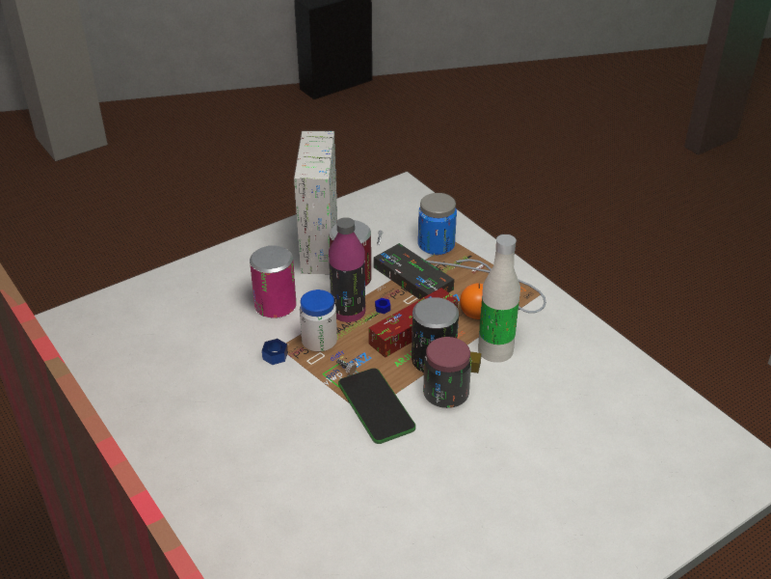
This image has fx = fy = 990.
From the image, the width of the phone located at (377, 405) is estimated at 7 centimetres.
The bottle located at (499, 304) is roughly 6 centimetres across.
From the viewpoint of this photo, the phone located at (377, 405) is 156 centimetres away.
